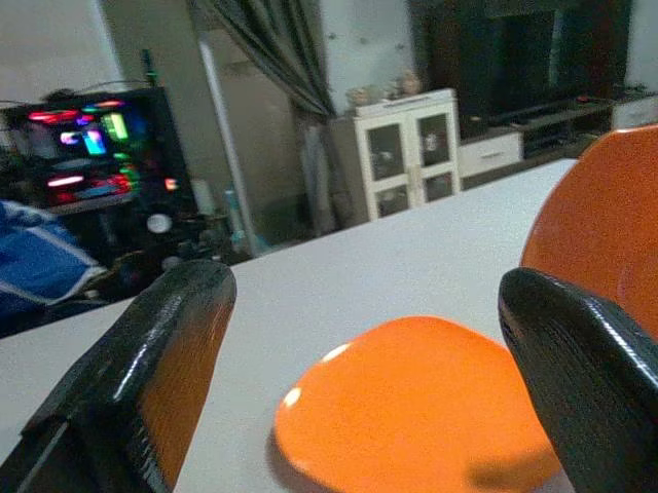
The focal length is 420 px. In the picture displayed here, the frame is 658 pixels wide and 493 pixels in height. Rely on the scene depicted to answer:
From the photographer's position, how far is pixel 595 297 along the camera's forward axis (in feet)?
0.248

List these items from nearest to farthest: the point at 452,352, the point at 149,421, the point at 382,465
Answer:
the point at 149,421 → the point at 382,465 → the point at 452,352

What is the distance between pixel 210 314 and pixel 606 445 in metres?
0.074

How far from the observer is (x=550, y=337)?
3.11 inches

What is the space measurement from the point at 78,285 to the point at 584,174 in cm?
85.9

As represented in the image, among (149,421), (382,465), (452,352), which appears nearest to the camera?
(149,421)

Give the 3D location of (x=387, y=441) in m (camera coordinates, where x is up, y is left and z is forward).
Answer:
(-0.144, -0.037, 0.306)

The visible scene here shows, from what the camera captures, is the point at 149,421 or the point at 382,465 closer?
the point at 149,421

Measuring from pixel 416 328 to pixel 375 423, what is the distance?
0.427 ft

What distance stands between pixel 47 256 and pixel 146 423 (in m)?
0.893

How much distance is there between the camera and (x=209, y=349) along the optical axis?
8.7 centimetres

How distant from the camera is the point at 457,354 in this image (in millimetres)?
381

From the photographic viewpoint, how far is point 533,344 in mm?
86

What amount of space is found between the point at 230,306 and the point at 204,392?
2.4 cm

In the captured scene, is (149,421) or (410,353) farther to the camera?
(410,353)

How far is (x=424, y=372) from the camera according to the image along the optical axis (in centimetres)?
36.9

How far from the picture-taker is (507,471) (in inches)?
10.35

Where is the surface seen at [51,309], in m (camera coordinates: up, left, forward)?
(-0.119, 0.534, 0.772)

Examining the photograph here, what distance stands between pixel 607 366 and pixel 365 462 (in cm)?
26.3

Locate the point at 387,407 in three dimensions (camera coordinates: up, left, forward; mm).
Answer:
(-131, -41, 338)

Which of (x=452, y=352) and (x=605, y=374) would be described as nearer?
(x=605, y=374)

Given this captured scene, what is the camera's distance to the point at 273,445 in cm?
32.7

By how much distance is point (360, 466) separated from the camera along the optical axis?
288 mm
